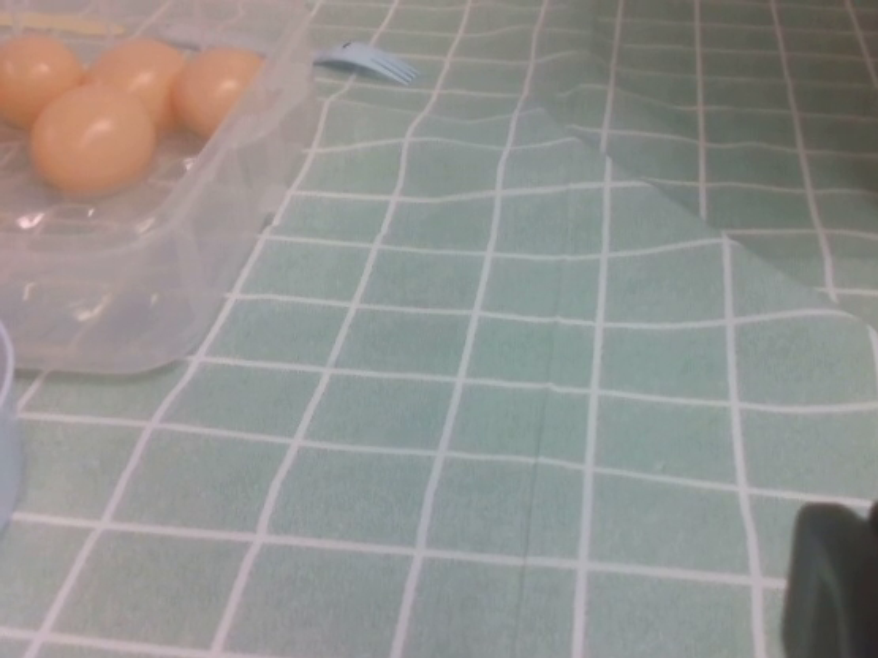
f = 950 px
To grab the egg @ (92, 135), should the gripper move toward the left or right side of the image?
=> Left.
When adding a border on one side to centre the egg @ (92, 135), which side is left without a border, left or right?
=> Right.
